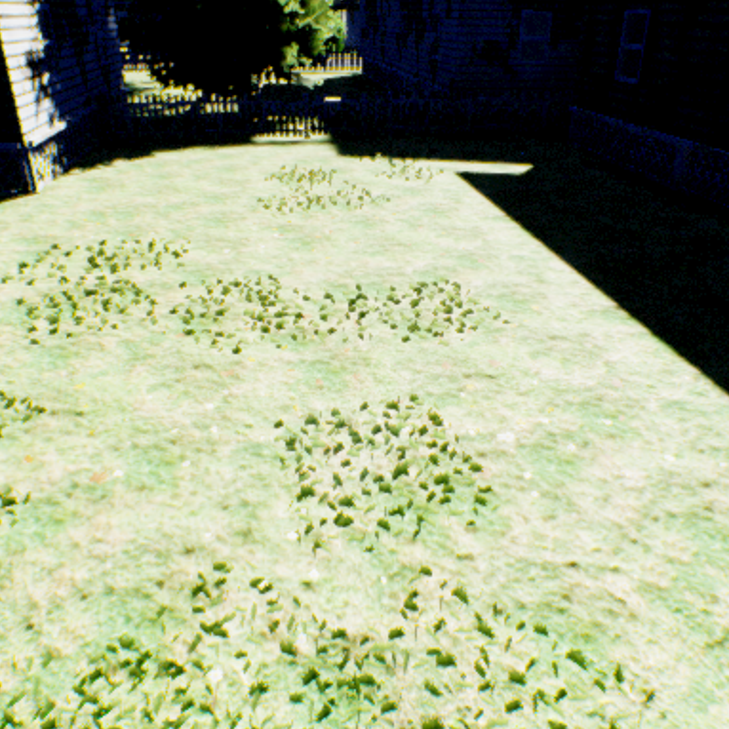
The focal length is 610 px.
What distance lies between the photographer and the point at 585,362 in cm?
659

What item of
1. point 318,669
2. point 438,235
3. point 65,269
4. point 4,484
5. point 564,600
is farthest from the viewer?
point 438,235

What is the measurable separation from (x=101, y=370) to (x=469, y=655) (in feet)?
15.1

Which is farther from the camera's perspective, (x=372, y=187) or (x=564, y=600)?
(x=372, y=187)

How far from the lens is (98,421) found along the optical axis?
5718mm

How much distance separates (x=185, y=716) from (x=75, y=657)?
82 centimetres

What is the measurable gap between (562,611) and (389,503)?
1416mm

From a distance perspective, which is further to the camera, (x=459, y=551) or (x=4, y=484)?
(x=4, y=484)

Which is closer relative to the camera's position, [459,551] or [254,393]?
[459,551]

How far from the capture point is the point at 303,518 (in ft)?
15.3

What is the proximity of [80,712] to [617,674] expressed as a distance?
294 centimetres

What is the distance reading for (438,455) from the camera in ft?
17.1

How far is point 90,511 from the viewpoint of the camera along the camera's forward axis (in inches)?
188

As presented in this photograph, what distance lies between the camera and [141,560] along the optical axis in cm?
438

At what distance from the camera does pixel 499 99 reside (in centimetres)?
1790

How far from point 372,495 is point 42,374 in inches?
150

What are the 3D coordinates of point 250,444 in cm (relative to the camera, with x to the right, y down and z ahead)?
(-99, 66, 543)

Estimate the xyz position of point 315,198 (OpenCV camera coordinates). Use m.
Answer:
(-1.00, -3.37, 11.94)

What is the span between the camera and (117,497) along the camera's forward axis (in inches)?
193

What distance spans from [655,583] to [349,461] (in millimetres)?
2367

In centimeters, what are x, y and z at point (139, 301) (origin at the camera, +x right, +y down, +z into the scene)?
(-288, -84, 784)

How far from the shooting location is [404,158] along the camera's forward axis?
15225mm

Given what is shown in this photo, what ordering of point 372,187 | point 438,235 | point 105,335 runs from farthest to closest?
point 372,187 > point 438,235 > point 105,335
